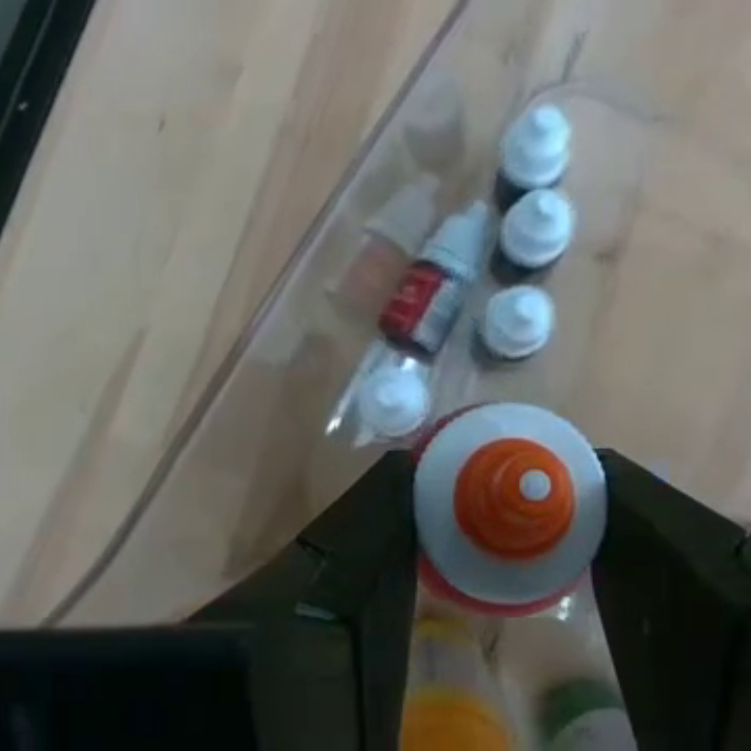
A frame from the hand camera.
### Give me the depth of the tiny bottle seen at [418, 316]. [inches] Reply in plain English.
Along the camera's viewing axis, the tiny bottle seen at [418, 316] is 7.4 in out.

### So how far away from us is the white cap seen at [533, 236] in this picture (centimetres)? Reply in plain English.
The white cap seen at [533, 236] has a depth from the camera of 17.5 cm.

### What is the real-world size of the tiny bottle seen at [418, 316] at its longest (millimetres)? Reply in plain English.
The longest visible dimension of the tiny bottle seen at [418, 316] is 48 mm.

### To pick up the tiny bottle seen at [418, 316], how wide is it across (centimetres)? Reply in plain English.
The estimated width of the tiny bottle seen at [418, 316] is 1.7 cm.

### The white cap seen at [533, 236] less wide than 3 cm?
yes

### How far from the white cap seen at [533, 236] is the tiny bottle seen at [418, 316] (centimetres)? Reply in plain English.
The straight-line distance between the tiny bottle seen at [418, 316] and the white cap seen at [533, 236] is 3.8 cm.

